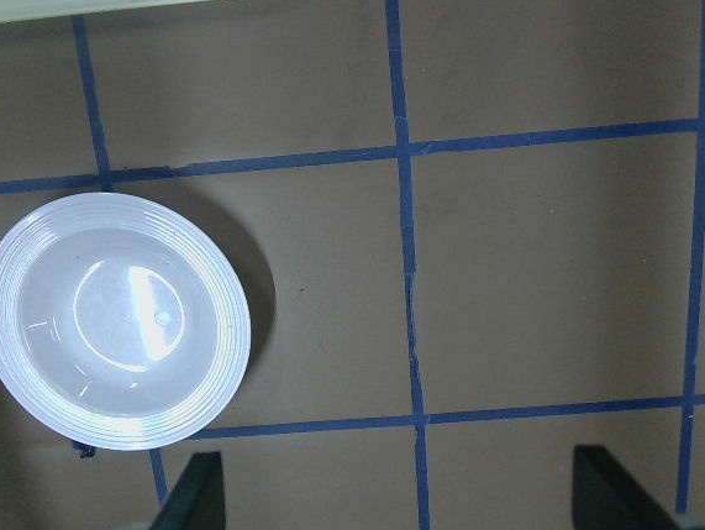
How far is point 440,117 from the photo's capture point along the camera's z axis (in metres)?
0.453

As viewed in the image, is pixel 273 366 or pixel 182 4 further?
pixel 273 366

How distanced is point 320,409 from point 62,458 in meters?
0.249

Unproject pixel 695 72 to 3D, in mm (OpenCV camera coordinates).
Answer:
(265, -149, 439)

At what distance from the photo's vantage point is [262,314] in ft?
1.635

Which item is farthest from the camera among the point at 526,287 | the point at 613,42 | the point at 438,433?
the point at 438,433

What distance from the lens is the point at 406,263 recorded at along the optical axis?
484 millimetres

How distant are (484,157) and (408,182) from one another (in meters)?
0.064

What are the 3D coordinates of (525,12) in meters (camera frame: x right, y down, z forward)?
(0.131, -0.191, 0.432)

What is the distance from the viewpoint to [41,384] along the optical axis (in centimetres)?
48.9

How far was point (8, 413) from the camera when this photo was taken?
0.530 m

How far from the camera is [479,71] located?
1.454 ft

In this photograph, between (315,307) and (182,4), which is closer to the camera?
(182,4)

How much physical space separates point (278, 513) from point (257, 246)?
0.849 feet

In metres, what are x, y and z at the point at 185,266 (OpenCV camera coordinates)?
(-0.135, 0.001, 0.466)

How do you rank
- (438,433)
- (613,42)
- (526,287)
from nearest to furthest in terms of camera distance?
(613,42) → (526,287) → (438,433)

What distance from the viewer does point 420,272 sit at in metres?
0.485

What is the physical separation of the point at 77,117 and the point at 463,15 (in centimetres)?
31.6

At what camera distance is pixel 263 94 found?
0.452 meters

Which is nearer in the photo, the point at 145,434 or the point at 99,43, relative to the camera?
the point at 99,43

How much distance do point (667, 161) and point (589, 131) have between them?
0.068 meters

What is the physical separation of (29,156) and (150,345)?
0.185 m

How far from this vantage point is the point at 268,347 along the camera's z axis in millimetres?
506
